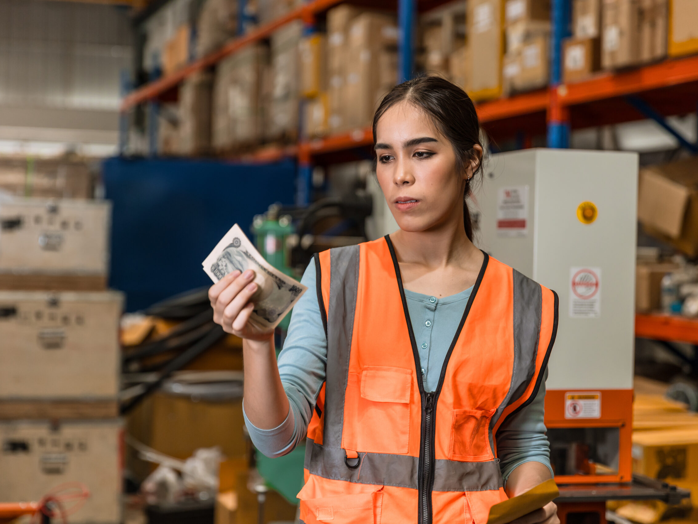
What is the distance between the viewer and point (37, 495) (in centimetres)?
407

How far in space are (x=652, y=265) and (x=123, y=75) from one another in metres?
9.92

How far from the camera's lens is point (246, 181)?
678 cm

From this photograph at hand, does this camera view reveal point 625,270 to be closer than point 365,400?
No

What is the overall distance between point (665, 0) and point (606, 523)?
227 centimetres

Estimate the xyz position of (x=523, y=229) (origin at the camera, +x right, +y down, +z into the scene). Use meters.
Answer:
(0.50, -0.09, 2.23)

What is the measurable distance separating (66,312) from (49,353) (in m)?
0.23

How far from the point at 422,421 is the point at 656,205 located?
119 inches

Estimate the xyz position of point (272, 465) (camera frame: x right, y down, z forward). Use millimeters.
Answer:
(-323, 853, 3244)

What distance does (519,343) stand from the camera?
1.48 meters

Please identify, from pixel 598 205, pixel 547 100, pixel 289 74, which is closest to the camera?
pixel 598 205

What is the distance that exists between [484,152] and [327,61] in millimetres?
4738

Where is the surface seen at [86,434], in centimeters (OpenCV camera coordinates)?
(-139, 91, 411)

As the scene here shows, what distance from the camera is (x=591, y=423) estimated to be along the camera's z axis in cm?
221

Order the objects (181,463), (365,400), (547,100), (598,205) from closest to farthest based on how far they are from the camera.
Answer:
(365,400) < (598,205) < (547,100) < (181,463)

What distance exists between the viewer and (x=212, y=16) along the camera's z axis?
819cm

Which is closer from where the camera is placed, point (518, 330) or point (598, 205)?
point (518, 330)

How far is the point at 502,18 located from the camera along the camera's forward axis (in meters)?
4.27

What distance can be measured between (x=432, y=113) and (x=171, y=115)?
403 inches

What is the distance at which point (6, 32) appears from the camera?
16.0 metres

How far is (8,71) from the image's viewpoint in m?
16.0

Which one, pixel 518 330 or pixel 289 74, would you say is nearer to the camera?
pixel 518 330

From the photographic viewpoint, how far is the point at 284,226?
4174 millimetres
